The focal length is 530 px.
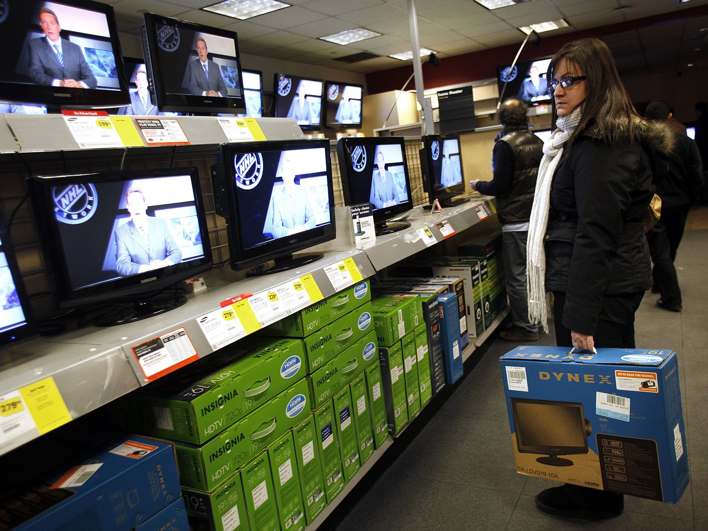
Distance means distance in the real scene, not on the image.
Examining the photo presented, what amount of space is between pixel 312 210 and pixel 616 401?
1203 mm

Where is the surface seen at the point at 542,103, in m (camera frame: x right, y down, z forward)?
(2.86, -2.46, 8.15)

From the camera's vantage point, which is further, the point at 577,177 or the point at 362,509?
the point at 362,509

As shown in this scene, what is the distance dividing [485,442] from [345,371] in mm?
947

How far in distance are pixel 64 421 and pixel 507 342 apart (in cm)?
320

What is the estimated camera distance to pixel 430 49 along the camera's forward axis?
373 inches

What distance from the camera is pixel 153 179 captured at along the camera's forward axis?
1.45 m

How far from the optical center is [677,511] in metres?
1.82

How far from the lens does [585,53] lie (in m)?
1.59

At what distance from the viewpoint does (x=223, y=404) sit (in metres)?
1.32

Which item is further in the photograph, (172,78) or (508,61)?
(508,61)

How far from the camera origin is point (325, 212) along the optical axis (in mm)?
2126

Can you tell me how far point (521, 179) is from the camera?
3576 millimetres

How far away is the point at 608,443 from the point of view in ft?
5.34

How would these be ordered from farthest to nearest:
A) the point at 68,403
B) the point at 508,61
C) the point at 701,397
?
the point at 508,61
the point at 701,397
the point at 68,403

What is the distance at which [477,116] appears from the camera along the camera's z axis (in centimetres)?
548

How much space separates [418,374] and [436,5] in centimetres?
583

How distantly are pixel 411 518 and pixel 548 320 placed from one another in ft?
8.69

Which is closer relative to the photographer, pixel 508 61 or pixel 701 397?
pixel 701 397

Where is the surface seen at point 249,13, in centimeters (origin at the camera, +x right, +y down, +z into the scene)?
(-125, -301, 631)

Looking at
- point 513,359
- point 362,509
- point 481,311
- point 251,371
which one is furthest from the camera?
point 481,311

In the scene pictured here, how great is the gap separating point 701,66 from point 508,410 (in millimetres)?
16662

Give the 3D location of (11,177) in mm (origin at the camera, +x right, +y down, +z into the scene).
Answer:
(-963, -246, 1471)
